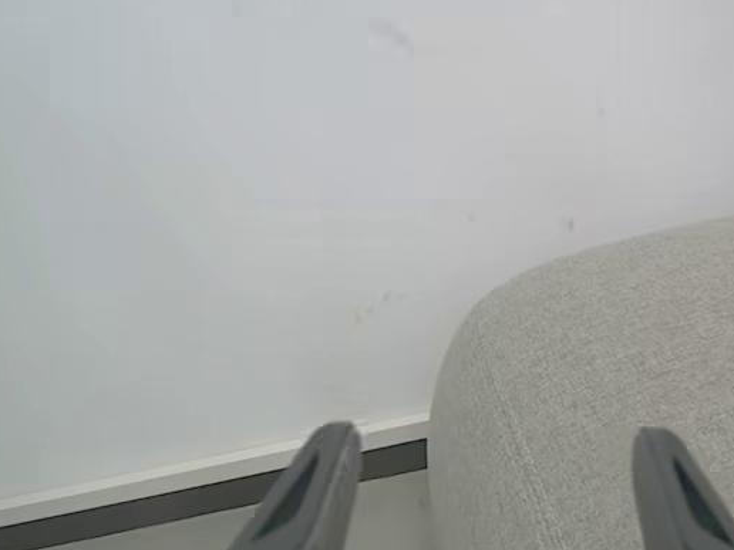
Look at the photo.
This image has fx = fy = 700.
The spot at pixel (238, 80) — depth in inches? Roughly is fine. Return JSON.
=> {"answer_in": 23}
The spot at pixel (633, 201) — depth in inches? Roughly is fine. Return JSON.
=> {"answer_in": 25}
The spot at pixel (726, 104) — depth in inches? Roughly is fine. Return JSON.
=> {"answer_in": 23}
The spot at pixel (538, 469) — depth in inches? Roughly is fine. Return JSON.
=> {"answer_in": 10}
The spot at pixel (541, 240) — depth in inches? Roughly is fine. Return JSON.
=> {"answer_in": 25}
